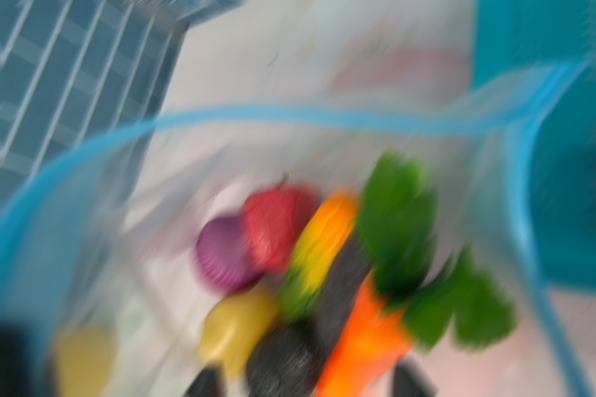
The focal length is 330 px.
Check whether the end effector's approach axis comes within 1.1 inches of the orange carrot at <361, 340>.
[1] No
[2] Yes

1

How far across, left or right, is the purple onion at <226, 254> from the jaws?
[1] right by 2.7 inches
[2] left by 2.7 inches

2

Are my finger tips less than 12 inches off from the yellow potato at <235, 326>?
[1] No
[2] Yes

2

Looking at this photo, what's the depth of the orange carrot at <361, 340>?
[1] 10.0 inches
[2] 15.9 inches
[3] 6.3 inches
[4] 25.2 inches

3

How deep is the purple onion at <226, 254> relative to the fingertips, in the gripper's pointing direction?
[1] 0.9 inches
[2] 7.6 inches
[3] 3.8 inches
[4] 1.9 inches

2

